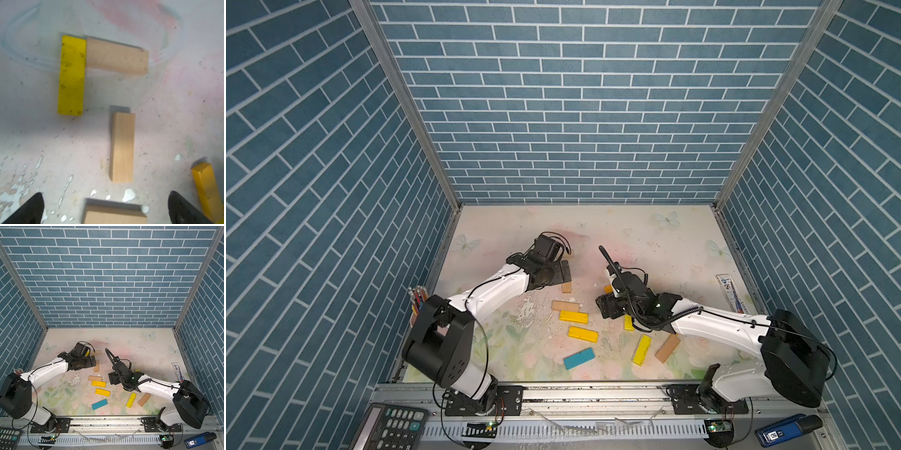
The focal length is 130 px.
Prompt: If I want the jaws centered on the tan block located at (117, 57) vertically in the wrist view, how far up or down do I go?
Response: up by 3.3 inches

Prompt: fingertips to the yellow block located at (71, 76) under 7.5 inches?
Response: yes

Prompt: How far to the side of the end effector does the tan block located at (117, 57) lie?
Response: right by 0.6 inches

